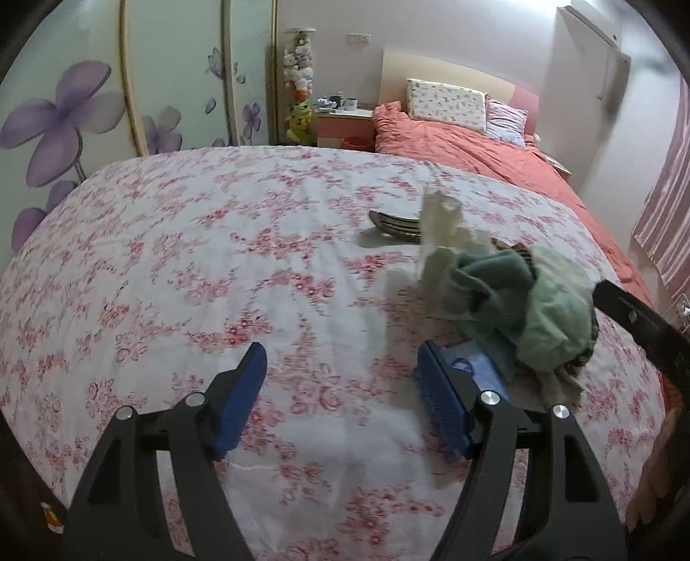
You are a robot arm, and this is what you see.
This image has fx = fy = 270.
Q1. depth from camera for the surface at (470, 100)
Use centimetres. Number only.
A1. 159.0

Q2. what is distance of the surface at (462, 155) to the camera
Use centimetres. Number only.
A2. 125.3

Q3. How far does the camera sit from the surface at (478, 176) in centimetres? Number only.
A3. 42.1

Q4. camera to the surface at (231, 198) distance pls
Use centimetres. Number only.
A4. 31.1

Q5. Which of the two, the surface at (430, 121) or the surface at (330, 234), is further from the camera?
A5. surface at (430, 121)

Q6. does the surface at (533, 311) exceed 8cm in distance from the camera
Yes or no?
A6. Yes.

